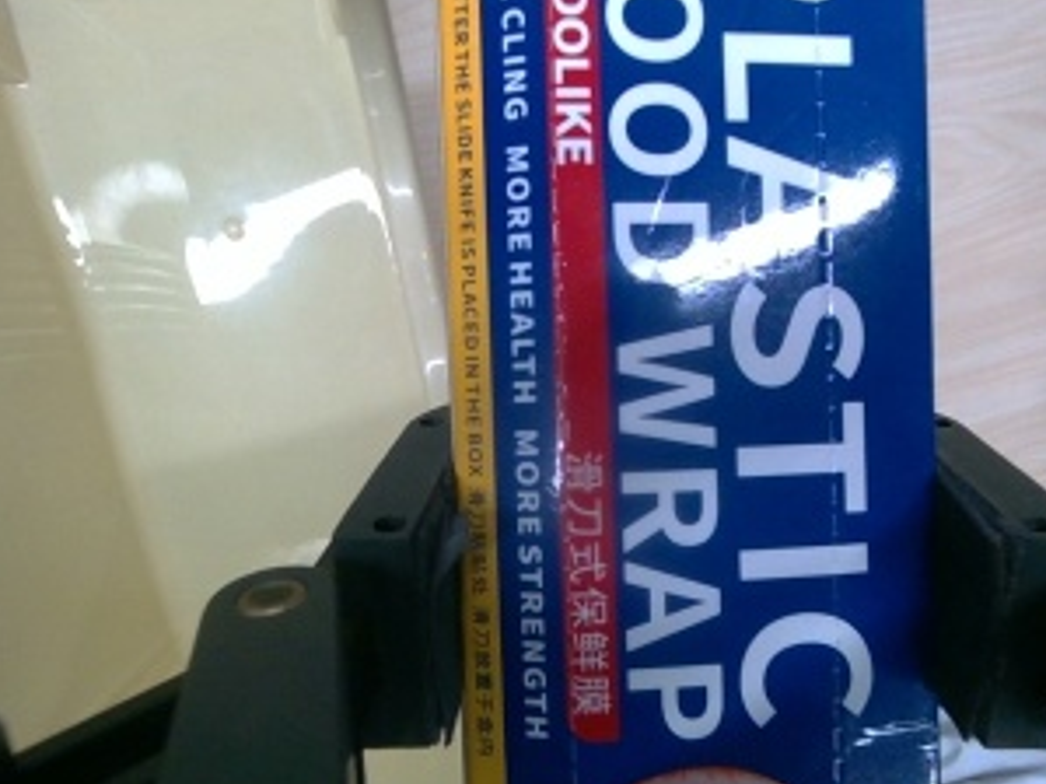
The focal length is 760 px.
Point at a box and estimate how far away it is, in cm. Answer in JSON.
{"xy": [687, 127], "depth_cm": 8.2}
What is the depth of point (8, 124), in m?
0.296
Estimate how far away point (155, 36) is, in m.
0.308
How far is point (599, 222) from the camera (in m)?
0.082
